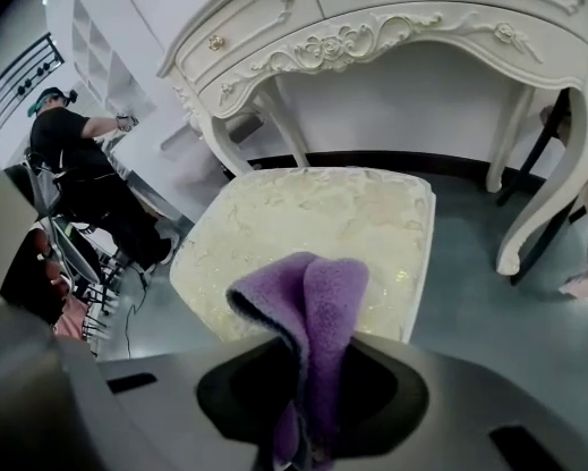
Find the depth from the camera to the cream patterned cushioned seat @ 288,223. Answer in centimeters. Approx. 18 cm
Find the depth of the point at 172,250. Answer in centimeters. Approx. 120 cm
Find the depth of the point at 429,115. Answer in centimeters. Approx. 44 cm
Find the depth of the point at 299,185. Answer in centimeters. Approx. 21 cm
